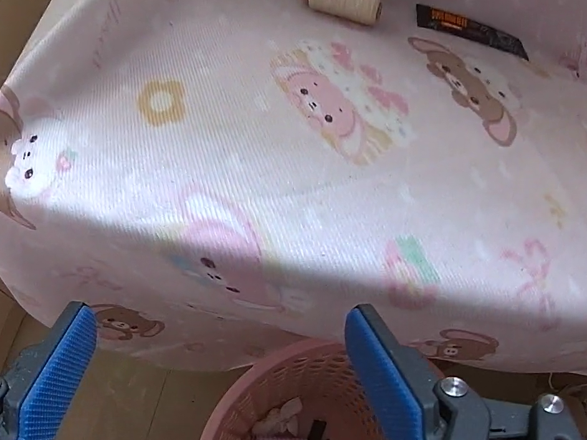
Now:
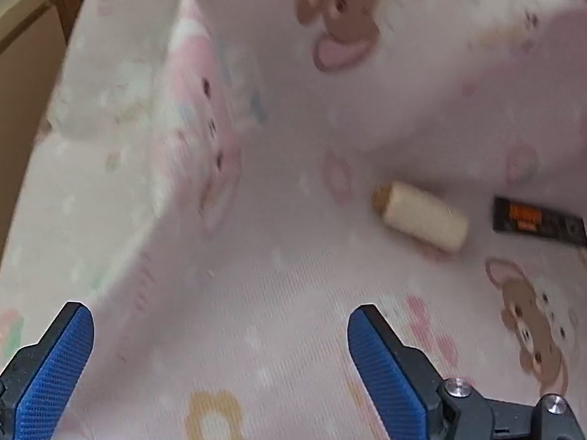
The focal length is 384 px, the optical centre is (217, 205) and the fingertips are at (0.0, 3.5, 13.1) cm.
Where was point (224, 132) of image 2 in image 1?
out of view
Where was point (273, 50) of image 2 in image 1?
out of view
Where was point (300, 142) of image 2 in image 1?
out of view
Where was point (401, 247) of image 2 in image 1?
[327, 20]
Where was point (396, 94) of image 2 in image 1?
out of view
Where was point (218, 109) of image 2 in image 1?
out of view
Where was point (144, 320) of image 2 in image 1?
[116, 32]
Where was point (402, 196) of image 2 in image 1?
out of view
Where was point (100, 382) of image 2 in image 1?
[75, 81]
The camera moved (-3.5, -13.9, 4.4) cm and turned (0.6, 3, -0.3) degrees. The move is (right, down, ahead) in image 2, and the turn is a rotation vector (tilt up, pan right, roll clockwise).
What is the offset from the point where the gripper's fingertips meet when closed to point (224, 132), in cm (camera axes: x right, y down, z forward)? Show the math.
Same point in image 1: out of view, so can't triangulate
Depth by eye ≈ 15.3 cm
Right of the camera = (x − centre x) × depth / focal length = (224 − 217) × 15.3 / 384 = 0.3 cm
Down from the camera = (y − centre y) × depth / focal length = (132 − 205) × 15.3 / 384 = -2.9 cm
Offset = (right, down, depth) − fingertips = (0.3, -2.9, 15.3) − (0.0, 3.5, 13.1) = (0.3, -6.4, 2.2) cm
If I closed now, would that point be between the fingertips? no
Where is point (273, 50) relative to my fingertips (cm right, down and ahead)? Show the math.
Same point in image 1: out of view, so can't triangulate
Depth by eye ≈ 16.4 cm
Right of the camera ≈ 2.5 cm
Down from the camera ≈ -7.1 cm
Offset = (right, down, depth) − fingertips = (2.5, -7.1, 16.4) − (0.0, 3.5, 13.1) = (2.5, -10.6, 3.3) cm
If I closed now, would that point be between the fingertips? no
